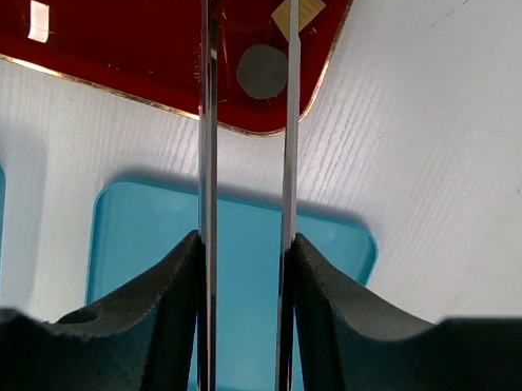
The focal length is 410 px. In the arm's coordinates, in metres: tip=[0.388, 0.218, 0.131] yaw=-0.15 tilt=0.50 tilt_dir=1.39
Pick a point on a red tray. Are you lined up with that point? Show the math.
Red tray: at (121, 36)
Going straight down, the gripper lands at: (246, 152)
Offset right in the picture ≈ -0.068 m
Offset up in the picture ≈ 0.067 m
Picture right, in the arm's axes = (cos(yaw), sin(yaw)) = (cos(-0.15), sin(-0.15)) = (0.989, -0.149)
Picture up, in the arm's axes = (-sin(yaw), cos(yaw)) = (0.149, 0.989)
Move = offset right × picture right + offset up × picture up = -0.068 × (0.989, -0.149) + 0.067 × (0.149, 0.989) = (-0.057, 0.076) m
Goal = tip + move = (0.388, 0.218) + (-0.057, 0.076) = (0.331, 0.294) m
Distance to move = √((-0.057)² + 0.076²) = 0.095 m
Lined up (within 0.02 m)? 0.095 ≥ 0.02, so no
